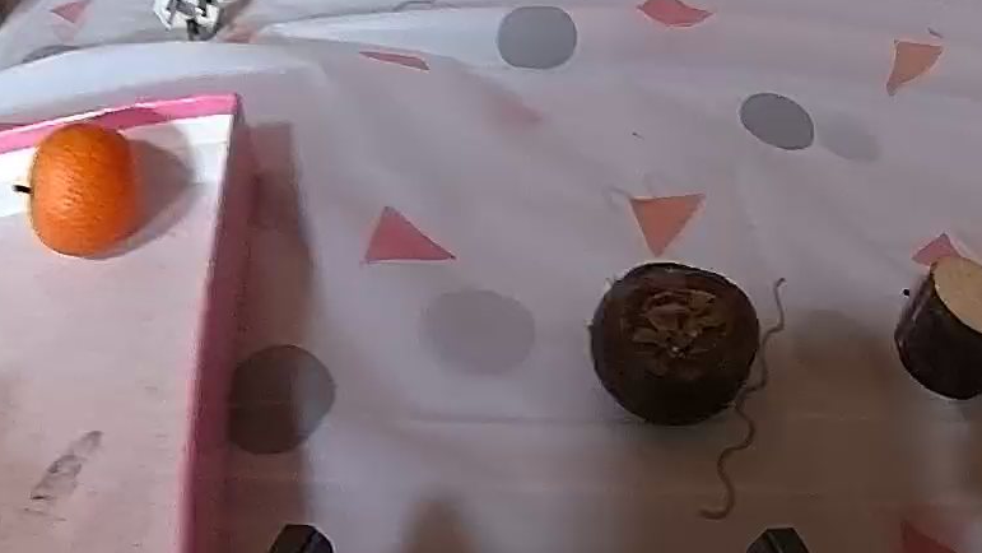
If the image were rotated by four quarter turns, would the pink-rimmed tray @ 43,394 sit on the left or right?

left

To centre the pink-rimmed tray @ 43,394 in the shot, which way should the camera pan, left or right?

left

